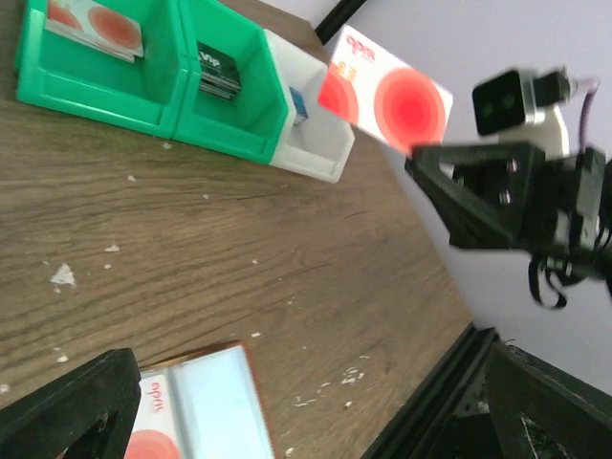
<question>If a hook dragged the holder near (206, 403) horizontally until it lined up with the picture's centre, would it move right or left?
(1) left
(2) right</question>
<answer>(2) right</answer>
<question>If the camera turned toward the green bins near (97, 96) and badly overshot, from which edge of the view would the green bins near (97, 96) leave, right or left?
(1) right
(2) left</question>
<answer>(1) right</answer>
